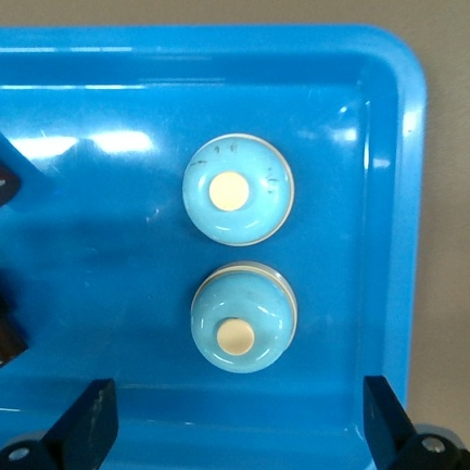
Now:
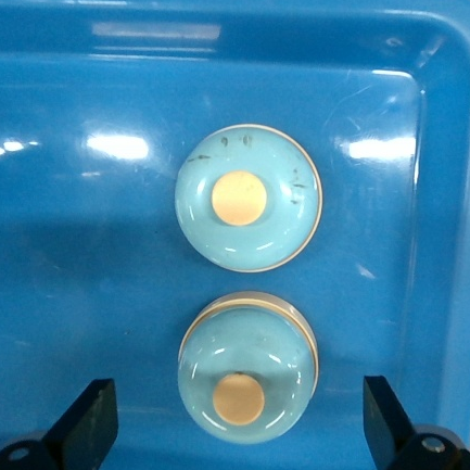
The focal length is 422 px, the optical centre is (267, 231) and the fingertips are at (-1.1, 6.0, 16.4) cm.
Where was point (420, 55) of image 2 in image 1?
[361, 75]
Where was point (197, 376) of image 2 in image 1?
[204, 323]
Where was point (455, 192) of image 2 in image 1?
[390, 181]
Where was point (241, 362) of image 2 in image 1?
[236, 311]
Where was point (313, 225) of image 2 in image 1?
[287, 207]
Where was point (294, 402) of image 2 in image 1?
[277, 342]
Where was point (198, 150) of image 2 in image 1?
[197, 156]
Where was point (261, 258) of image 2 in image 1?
[248, 234]
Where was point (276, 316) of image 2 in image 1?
[261, 277]
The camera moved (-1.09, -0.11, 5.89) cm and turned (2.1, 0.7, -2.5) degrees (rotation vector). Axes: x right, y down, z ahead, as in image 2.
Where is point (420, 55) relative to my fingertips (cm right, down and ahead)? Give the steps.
Same point in image 1: (361, 75)
Lens distortion: small
With the camera's turn undone = (361, 75) rotated by (-2.1, -0.7, 2.5) degrees = (361, 97)
Shift in x = 361 − 420 = -59 px
Pixels from centre = 361 − 267 = 94 px
Depth = (focal length × move right − pixels from centre × move ahead) ÷ shift = (422 × (-1.09) − 94 × 5.89) ÷ (-59) = (-459.98 − 553.66) ÷ (-59) = -1013.64 ÷ (-59) = 17.2 cm
Right of the camera = (x − centre x) × depth ÷ focal length = (420 − 267) × 17.2 ÷ 422 = 6.2 cm
Down from the camera = (y − centre y) × depth ÷ focal length = (55 − 231) × 17.2 ÷ 422 = -7.2 cm
Offset = (right, down, depth) − fingertips = (6.2, -7.2, 17.2) − (-1.1, 6.0, 16.4) = (7.3, -13.2, 0.8) cm
If I closed now, would that point be between the fingertips? no
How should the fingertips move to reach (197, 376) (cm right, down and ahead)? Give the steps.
Same point in image 1: (204, 323)
Lens distortion: small
With the camera's turn undone = (204, 323) rotated by (-2.1, -0.7, 2.5) degrees = (194, 337)
Shift in y = 337 − 376 = -39 px
Pixels from centre = 337 − 231 = 106 px
Depth = (focal length × move down − pixels from centre × move ahead) ÷ shift = (422 × (-0.11) − 106 × 5.89) ÷ (-39) = (-46.42 − 624.34) ÷ (-39) = -670.76 ÷ (-39) = 17.2 cm
Right of the camera = (x − centre x) × depth ÷ focal length = (197 − 267) × 17.2 ÷ 422 = -2.9 cm
Down from the camera = (y − centre y) × depth ÷ focal length = (376 − 231) × 17.2 ÷ 422 = 5.9 cm
Offset = (right, down, depth) − fingertips = (-2.9, 5.9, 17.2) − (-1.1, 6.0, 16.4) = (-1.8, -0.1, 0.8) cm
If I closed now, would that point be between the fingertips? maybe
